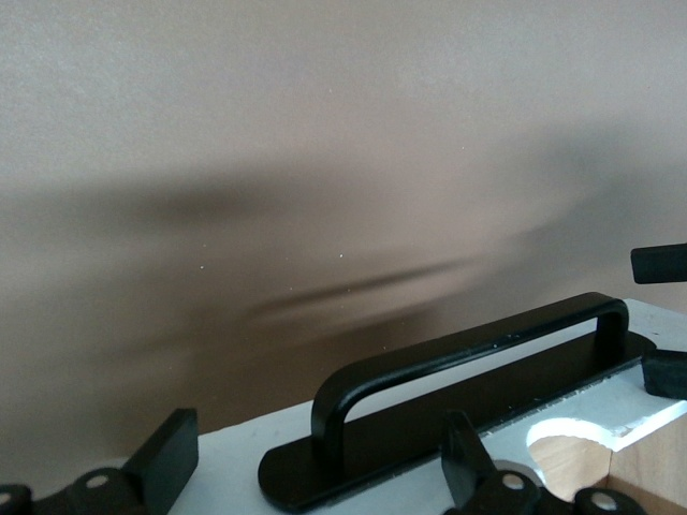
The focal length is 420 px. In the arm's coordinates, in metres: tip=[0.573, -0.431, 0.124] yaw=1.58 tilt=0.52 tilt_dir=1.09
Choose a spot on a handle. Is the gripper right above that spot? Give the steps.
Handle: pixel (472, 353)
Where the gripper would land: (320, 419)
Gap right in the picture ≈ 0.056 m
Gap up in the picture ≈ 0.024 m
Picture right, in the arm's axes = (cos(yaw), sin(yaw)) = (cos(1.58), sin(1.58)) = (-0.009, 1.000)
Picture up, in the arm's axes = (-sin(yaw), cos(yaw)) = (-1.000, -0.009)
Move = gap right × picture right + gap up × picture up = 0.056 × (-0.009, 1.000) + 0.024 × (-1.000, -0.009) = (-0.025, 0.056) m
New position = tip + move = (0.573, -0.431) + (-0.025, 0.056) = (0.548, -0.375) m
Length of the move = √((-0.025)² + 0.056²) = 0.061 m
Lined up (within 0.02 m)? 0.061 ≥ 0.02, so no
